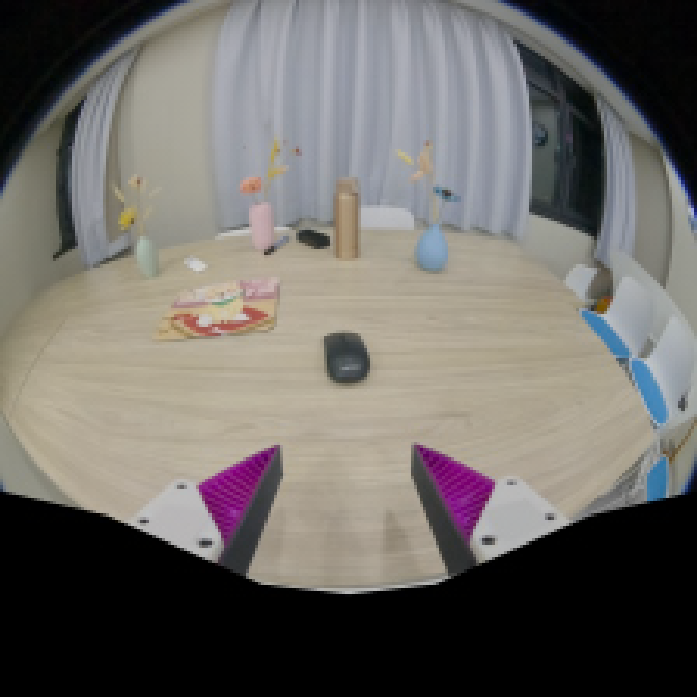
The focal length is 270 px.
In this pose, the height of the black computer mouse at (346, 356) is 35 millimetres.
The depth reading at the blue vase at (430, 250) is 607 millimetres.
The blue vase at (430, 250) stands 110 millimetres high.
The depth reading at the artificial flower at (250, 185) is 603 millimetres.
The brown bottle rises 206 millimetres from the table.
